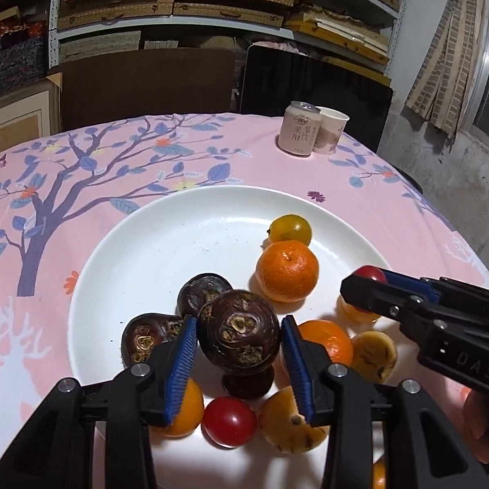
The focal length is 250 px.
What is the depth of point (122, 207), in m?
0.250
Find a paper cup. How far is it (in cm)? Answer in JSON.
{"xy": [334, 120], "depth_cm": 37.8}
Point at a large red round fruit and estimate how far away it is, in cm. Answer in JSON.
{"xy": [229, 422], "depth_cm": 10.9}
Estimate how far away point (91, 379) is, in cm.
11.3
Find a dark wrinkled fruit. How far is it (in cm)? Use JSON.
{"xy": [238, 331], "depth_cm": 10.7}
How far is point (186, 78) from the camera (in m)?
0.927
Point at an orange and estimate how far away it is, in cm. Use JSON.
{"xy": [286, 268], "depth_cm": 17.1}
